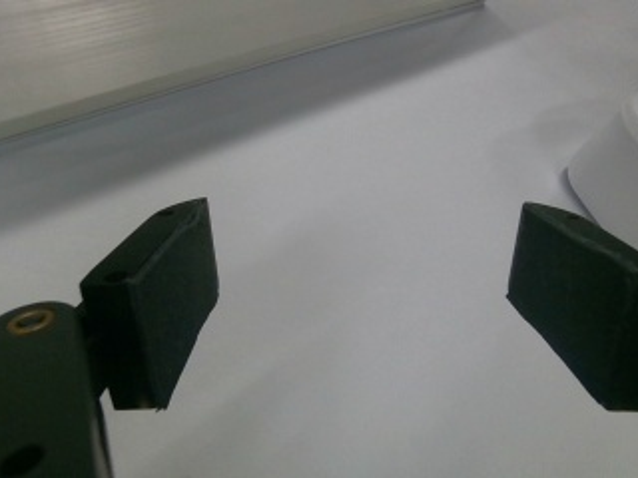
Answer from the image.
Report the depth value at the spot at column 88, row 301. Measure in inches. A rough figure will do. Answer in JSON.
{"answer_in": 3}
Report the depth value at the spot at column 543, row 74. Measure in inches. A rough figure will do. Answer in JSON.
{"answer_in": 14}
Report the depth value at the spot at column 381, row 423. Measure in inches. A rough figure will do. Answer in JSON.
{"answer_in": 7}
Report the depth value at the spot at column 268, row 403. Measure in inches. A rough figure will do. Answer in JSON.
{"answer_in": 7}
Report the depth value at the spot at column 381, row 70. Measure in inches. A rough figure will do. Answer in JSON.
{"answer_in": 12}
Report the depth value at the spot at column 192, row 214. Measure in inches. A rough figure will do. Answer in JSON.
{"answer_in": 4}
